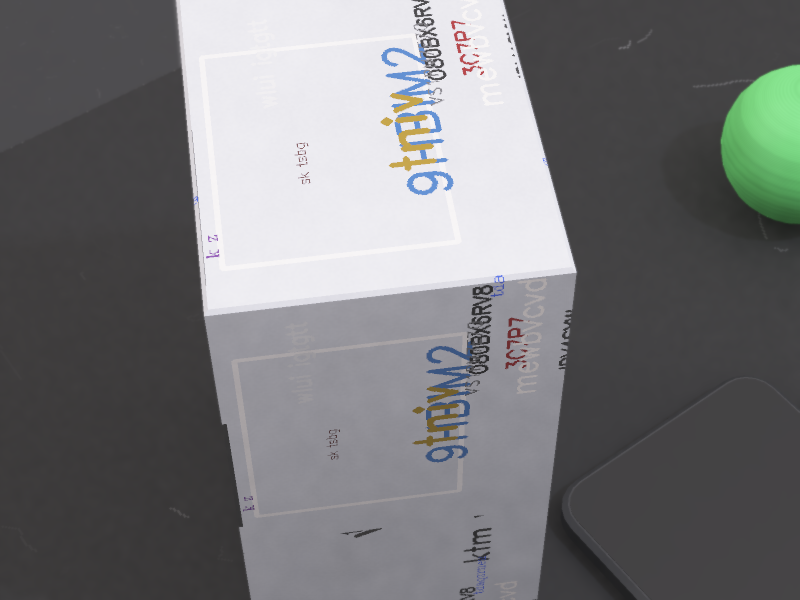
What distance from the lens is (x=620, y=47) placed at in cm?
54.5

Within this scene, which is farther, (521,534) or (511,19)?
(511,19)

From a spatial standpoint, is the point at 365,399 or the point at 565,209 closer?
the point at 365,399

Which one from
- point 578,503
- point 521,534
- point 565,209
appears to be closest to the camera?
point 521,534

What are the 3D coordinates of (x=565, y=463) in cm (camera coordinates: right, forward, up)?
(4.5, 44.5, -4.4)

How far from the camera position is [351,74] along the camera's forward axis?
1.081 feet

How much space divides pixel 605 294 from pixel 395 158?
0.18m

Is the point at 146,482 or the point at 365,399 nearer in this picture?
the point at 365,399

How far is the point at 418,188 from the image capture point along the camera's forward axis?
0.31 m

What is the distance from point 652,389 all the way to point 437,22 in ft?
0.52

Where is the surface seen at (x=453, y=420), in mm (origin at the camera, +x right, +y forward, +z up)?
(11, 331, -24)

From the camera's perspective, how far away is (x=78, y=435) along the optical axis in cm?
45.2

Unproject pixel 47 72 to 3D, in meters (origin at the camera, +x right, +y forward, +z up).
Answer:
(-0.311, 1.460, 0.201)

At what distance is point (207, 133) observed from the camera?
1.049 ft

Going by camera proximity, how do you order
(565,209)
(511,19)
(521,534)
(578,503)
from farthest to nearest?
(511,19), (565,209), (578,503), (521,534)

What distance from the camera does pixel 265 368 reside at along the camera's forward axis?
308 millimetres

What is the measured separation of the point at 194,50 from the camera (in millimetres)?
334

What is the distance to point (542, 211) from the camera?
1.006 ft

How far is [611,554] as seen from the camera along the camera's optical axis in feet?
1.37

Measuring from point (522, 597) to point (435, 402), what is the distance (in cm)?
8.9

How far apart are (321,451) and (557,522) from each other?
0.12 meters

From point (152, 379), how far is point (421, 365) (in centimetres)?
16.7

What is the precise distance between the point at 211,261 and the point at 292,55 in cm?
5.5
